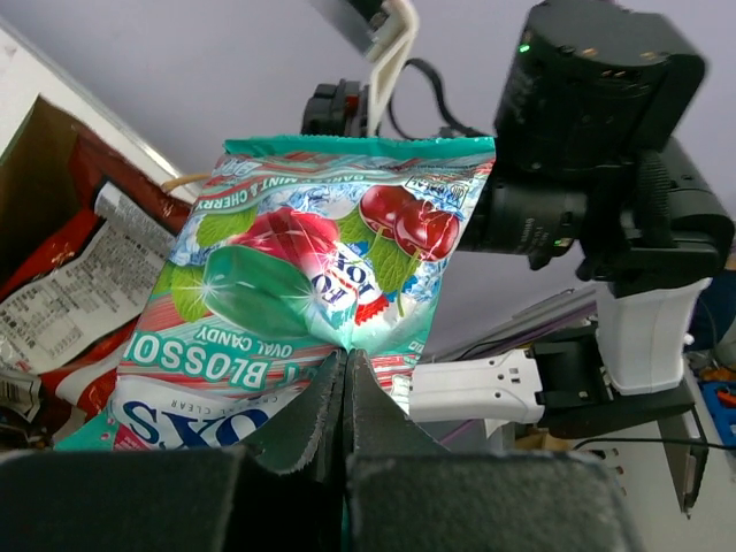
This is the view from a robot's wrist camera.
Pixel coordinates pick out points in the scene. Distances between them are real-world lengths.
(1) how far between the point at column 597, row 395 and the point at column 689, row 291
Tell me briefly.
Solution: Estimated: 0.162 m.
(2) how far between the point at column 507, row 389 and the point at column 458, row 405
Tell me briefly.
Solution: Estimated: 0.050 m.
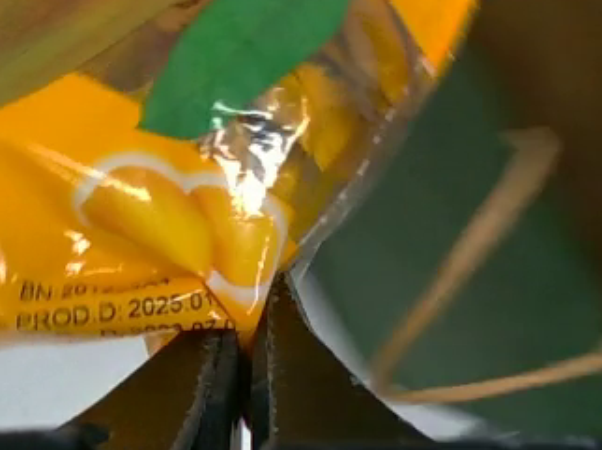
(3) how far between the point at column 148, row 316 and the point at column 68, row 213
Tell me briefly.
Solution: Estimated: 0.019 m.
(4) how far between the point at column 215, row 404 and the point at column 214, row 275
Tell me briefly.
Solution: Estimated: 0.030 m.
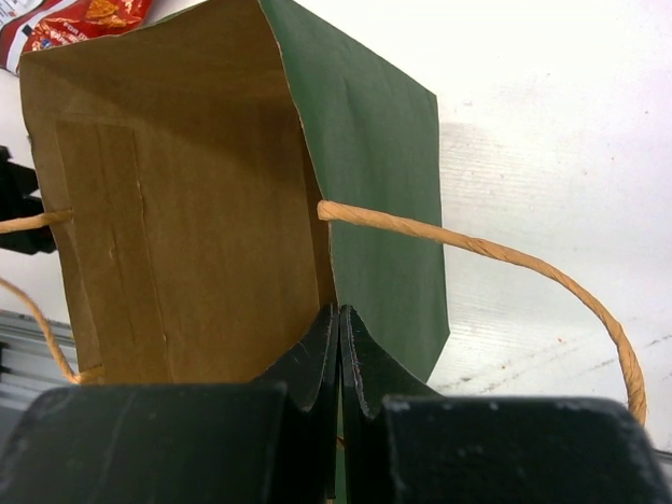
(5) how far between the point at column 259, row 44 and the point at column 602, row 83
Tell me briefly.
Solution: Estimated: 0.351 m.
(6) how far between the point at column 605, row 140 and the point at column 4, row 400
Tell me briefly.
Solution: Estimated: 0.718 m.
